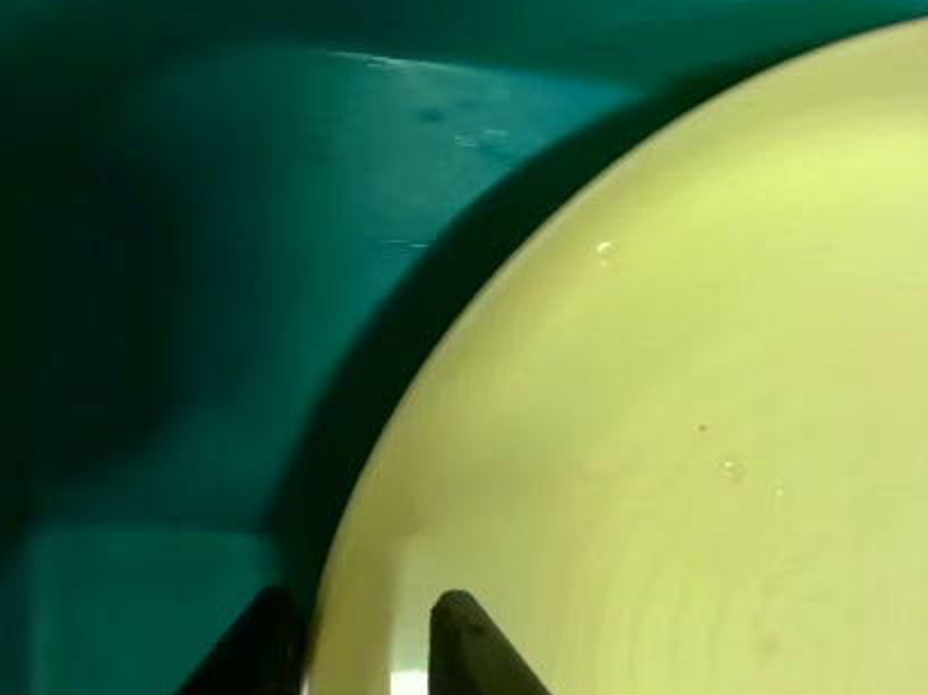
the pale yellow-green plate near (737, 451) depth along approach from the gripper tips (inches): 0.9
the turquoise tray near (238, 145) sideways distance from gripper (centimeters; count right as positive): -1.7
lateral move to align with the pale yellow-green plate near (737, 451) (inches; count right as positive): +2.2
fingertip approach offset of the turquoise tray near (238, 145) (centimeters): 3.4
